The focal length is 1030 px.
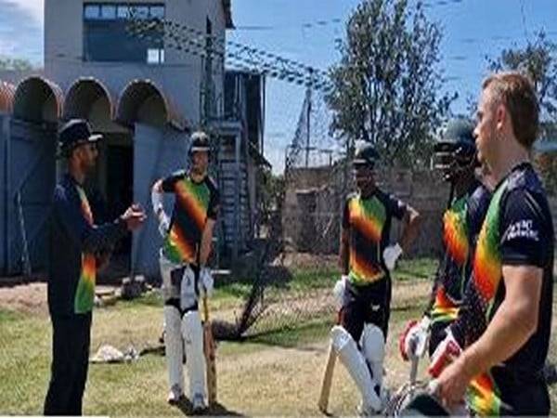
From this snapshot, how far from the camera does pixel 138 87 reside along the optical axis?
880 inches

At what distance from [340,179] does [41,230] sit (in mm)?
9372

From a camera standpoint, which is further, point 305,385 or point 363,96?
point 363,96

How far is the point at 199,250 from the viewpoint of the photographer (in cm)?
905

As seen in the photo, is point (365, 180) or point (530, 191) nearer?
point (530, 191)

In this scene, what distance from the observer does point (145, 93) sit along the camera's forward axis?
2277 centimetres

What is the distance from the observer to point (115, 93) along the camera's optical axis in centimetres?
2406

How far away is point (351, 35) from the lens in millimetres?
40188

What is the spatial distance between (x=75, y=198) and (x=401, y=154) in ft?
113

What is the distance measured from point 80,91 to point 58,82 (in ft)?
9.01

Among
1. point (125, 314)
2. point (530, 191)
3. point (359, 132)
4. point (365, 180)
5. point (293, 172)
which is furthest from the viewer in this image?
point (359, 132)

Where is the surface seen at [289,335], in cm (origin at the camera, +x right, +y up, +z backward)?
(14, -162, -1313)

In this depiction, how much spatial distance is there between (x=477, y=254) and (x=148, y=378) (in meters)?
6.63

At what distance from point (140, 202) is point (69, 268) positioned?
14945 mm

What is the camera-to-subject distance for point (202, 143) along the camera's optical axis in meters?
8.90

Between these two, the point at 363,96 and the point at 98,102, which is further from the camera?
the point at 363,96

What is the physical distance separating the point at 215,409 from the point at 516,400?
5334 millimetres

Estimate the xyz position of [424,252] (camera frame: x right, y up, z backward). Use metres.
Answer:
(4.52, -1.34, -31.78)

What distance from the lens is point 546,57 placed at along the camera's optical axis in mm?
43500

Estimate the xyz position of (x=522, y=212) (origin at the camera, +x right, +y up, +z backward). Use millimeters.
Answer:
(824, -11, -3475)

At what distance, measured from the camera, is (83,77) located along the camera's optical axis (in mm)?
23828

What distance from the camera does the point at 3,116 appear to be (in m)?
21.8

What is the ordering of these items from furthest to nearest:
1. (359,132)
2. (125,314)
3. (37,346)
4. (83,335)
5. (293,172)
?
(359,132)
(293,172)
(125,314)
(37,346)
(83,335)
